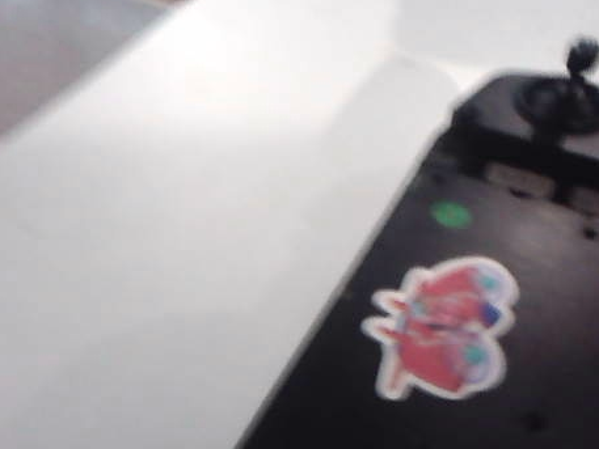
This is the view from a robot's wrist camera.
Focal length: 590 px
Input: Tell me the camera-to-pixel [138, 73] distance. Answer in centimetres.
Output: 26.5 centimeters.
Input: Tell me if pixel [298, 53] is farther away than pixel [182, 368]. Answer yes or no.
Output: Yes.
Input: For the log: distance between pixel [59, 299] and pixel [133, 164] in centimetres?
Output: 6.3 centimeters.
